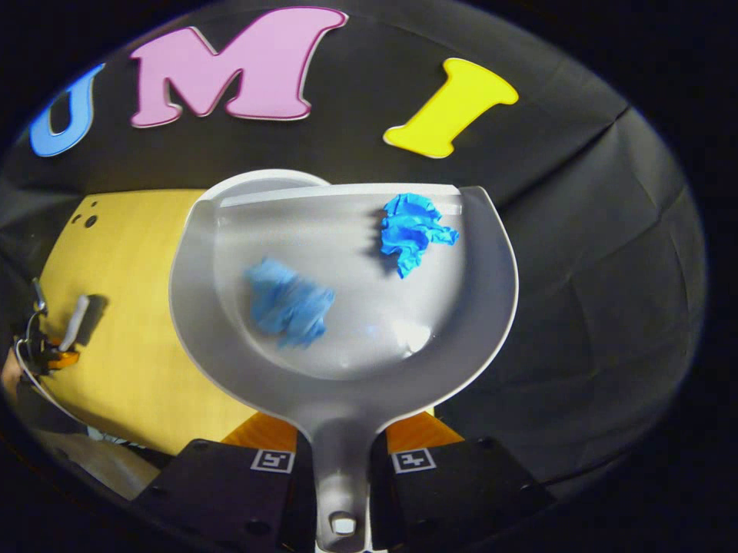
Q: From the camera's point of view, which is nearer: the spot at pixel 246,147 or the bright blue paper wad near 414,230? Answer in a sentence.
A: Of the bright blue paper wad near 414,230 and the spot at pixel 246,147, the one nearer the lens is the bright blue paper wad near 414,230.
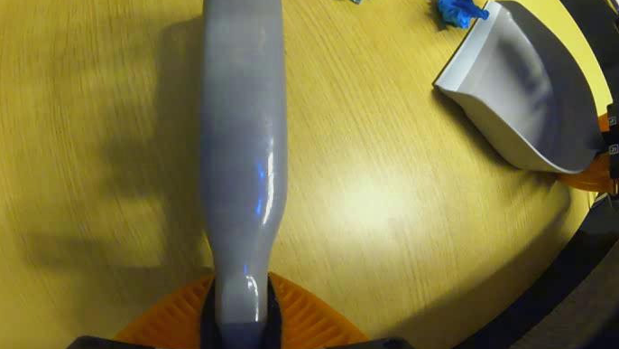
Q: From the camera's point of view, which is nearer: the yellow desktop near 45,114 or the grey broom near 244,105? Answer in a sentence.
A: Of the grey broom near 244,105 and the yellow desktop near 45,114, the one nearer the lens is the grey broom.
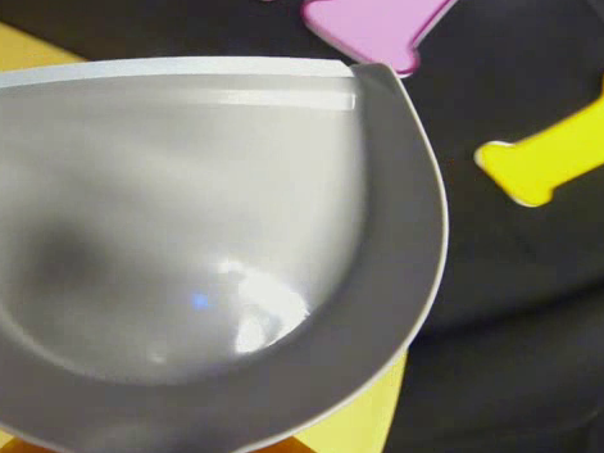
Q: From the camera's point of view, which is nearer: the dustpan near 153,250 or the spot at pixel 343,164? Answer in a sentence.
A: Of the spot at pixel 343,164 and the dustpan near 153,250, the one nearer the lens is the dustpan near 153,250.
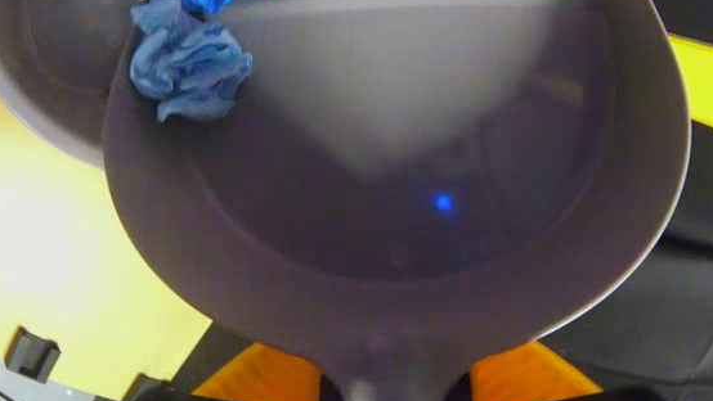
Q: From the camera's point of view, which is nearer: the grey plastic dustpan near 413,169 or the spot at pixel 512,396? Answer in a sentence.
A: Of the spot at pixel 512,396 and the grey plastic dustpan near 413,169, the one nearer the lens is the spot at pixel 512,396.
